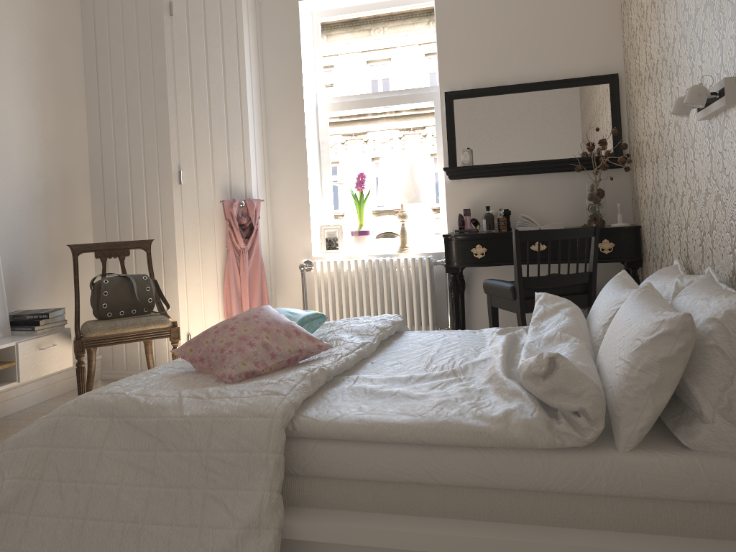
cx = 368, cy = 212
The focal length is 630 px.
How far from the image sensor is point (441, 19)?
414 centimetres

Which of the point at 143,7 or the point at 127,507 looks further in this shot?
the point at 143,7

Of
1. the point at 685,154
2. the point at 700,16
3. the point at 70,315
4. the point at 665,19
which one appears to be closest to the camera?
the point at 700,16

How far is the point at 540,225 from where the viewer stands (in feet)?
12.7

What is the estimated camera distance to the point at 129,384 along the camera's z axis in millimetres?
1835

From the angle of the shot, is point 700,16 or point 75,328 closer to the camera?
point 700,16

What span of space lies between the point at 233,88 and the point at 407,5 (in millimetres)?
1360

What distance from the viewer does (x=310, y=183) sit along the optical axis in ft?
14.5

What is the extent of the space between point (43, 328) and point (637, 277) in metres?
3.19

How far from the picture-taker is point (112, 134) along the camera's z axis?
4.08m

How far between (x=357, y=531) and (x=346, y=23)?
383 centimetres

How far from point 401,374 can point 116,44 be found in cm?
317

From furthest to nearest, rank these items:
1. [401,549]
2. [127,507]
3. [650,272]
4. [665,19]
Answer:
[650,272] → [665,19] → [127,507] → [401,549]

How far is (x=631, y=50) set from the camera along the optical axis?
11.4 ft

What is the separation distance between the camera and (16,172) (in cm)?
356

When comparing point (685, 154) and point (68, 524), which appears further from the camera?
point (685, 154)

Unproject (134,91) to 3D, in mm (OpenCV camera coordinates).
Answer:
(-1485, -765, 4026)

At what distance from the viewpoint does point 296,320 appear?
223 cm

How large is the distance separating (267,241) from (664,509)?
3379mm

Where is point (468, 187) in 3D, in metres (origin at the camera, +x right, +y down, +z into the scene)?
(0.65, -0.16, 4.10)

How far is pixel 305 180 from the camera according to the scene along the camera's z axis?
4.41 metres

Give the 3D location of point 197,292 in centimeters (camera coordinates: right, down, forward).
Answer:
(-108, 51, 401)

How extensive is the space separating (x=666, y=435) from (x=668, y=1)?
5.66ft
